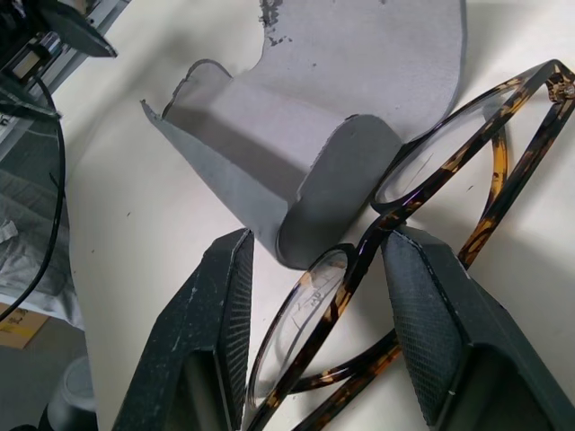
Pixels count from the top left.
the spot at [222, 74]/the spot at [435, 87] farther from lens: spot at [222, 74]
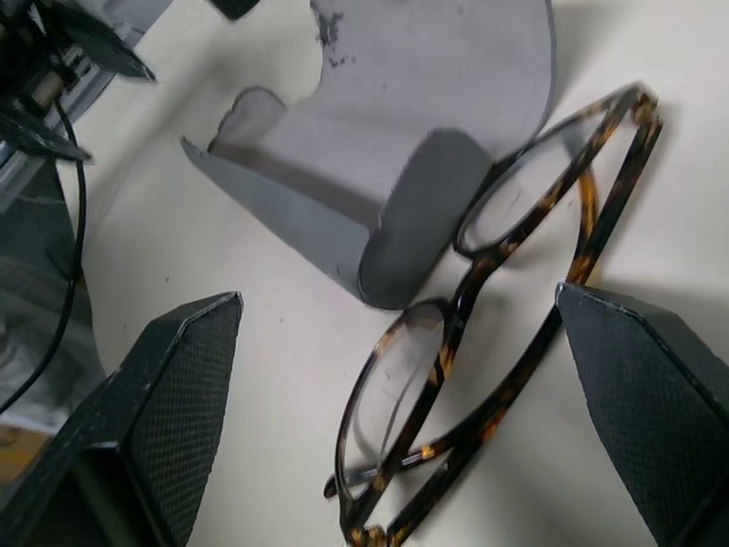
the spot at [502, 234]/the spot at [183, 513] farther from lens: spot at [502, 234]
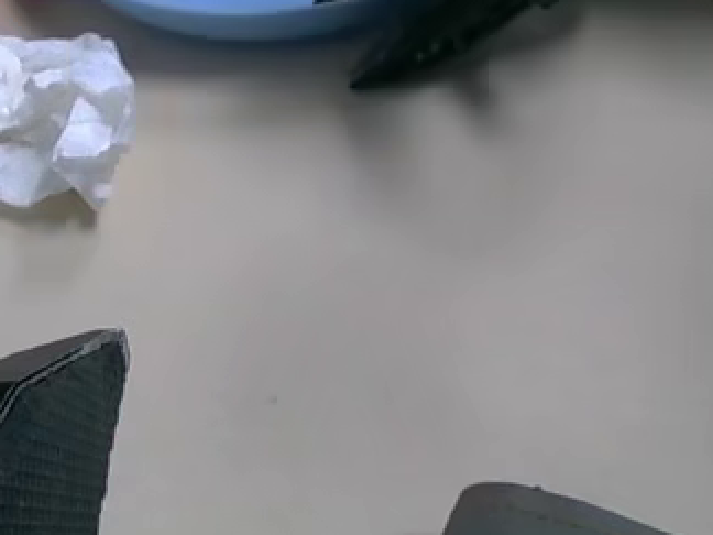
the spot at [218, 417]/the spot at [51, 507] farther from lens: spot at [218, 417]
